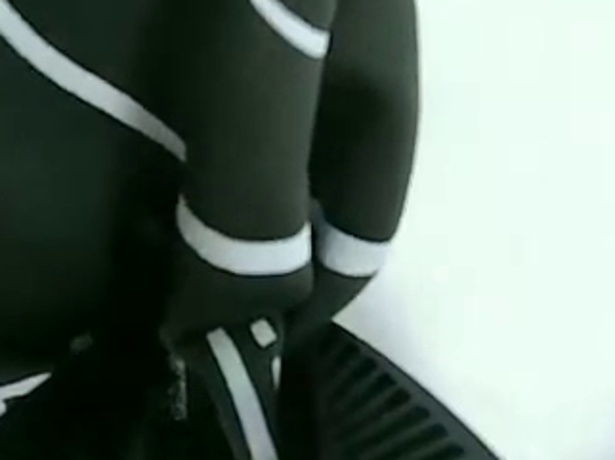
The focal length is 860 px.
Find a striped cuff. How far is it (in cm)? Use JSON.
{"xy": [235, 245], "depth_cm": 10.7}
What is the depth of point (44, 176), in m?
0.112
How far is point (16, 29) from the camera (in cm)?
10.7
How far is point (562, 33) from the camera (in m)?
0.105
